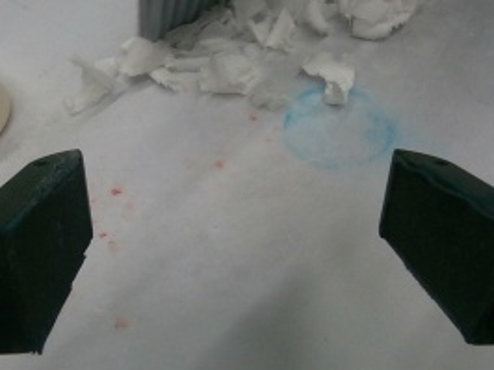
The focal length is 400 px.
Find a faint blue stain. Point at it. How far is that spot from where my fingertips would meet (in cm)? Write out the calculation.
Where the fingertips would meet: at (233, 183), depth ~ 10.8 cm
Faint blue stain: at (338, 138), depth ~ 16.8 cm
Forward = object depth - fingertip depth = 16.8 - 10.8 = 6.0 cm
Right of the fingertips ~ 4.7 cm
Down from the fingertips ~ -2.2 cm
Total distance = sqrt(forward**2 + right**2 + down**2) = sqrt(6.0**2 + 4.7**2 + (-2.2)**2) = 7.9 cm
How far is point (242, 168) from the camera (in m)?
0.168
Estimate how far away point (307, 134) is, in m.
0.172
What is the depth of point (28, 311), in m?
0.076
